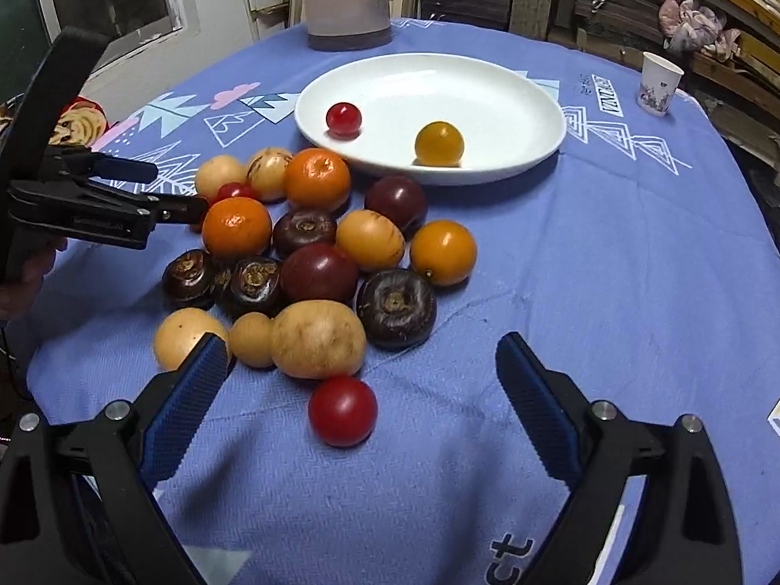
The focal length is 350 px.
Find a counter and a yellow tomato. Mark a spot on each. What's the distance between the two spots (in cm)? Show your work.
Counter: pixel (625, 265), depth: about 19.9 cm
Yellow tomato: pixel (439, 143), depth: about 24.9 cm
Offset in the image plane: about 15.8 cm
Depth offset = 24.9 - 19.9 = 5.0 cm
Total distance = sqrt(offset in the image plane^2 + depth offset^2) = sqrt(15.8^2 + 5.0^2) = 16.6 cm
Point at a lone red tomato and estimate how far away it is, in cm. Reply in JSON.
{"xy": [343, 410], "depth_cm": 13.4}
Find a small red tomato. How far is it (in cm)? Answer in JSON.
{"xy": [344, 118], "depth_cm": 29.7}
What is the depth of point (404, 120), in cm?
33.5
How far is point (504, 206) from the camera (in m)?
0.249
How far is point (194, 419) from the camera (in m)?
0.084
